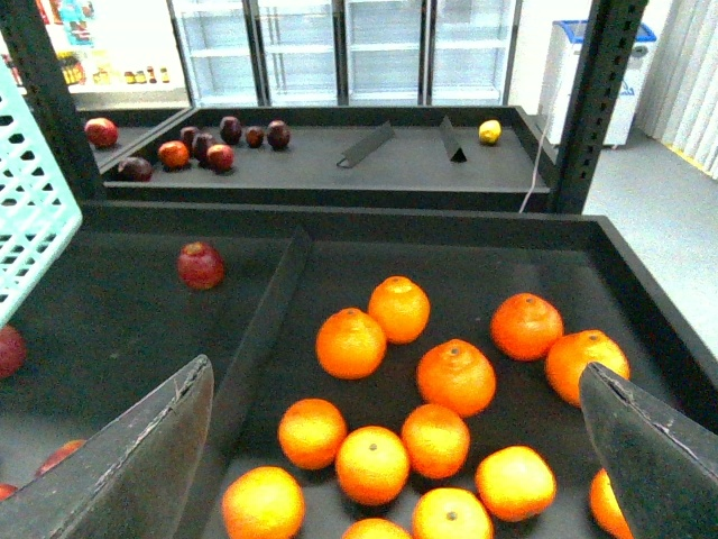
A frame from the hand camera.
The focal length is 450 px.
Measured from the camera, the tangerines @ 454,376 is 540 millimeters away.
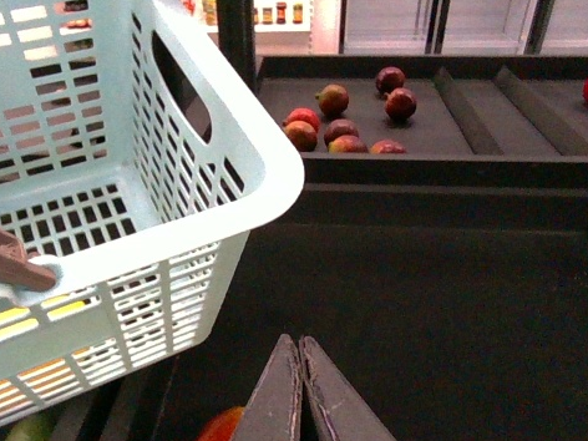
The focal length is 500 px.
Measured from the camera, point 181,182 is 346 millimeters away.
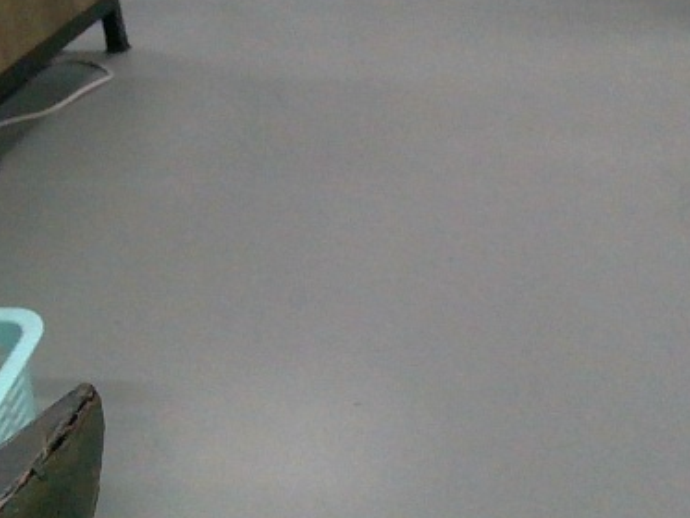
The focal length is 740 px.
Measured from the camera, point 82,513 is 91 millimeters away.
